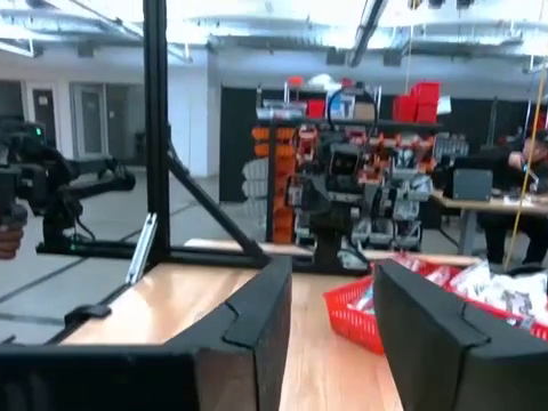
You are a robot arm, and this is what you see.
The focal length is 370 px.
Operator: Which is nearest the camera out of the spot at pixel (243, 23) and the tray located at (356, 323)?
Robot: tray located at (356, 323)
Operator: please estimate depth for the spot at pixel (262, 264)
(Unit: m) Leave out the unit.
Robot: 0.77
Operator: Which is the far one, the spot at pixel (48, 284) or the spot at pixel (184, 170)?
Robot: spot at pixel (48, 284)
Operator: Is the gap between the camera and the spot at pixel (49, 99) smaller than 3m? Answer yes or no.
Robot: No.
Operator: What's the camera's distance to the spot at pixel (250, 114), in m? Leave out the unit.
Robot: 3.91
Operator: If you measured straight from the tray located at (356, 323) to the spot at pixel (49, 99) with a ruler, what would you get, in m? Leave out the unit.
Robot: 5.70
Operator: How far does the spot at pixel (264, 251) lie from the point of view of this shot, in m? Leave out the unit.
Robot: 0.78
